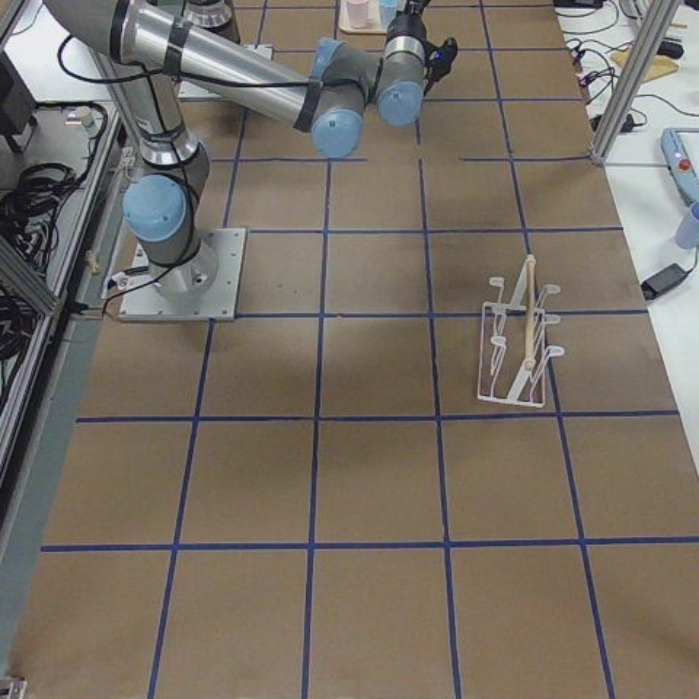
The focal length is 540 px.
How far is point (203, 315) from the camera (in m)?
1.178
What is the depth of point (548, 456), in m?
1.020
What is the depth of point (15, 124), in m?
2.274
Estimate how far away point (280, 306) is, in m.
1.192
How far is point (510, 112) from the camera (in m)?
1.508
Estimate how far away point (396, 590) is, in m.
0.907
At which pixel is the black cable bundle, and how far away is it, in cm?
(26, 213), 215.1 cm
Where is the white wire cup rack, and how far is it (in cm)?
(511, 332), 115.1 cm
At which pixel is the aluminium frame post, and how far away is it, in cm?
(656, 31), 110.1 cm
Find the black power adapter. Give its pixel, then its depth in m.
(670, 277), 1.295 m
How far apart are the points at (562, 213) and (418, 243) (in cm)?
36.9
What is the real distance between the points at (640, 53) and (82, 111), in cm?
232.1
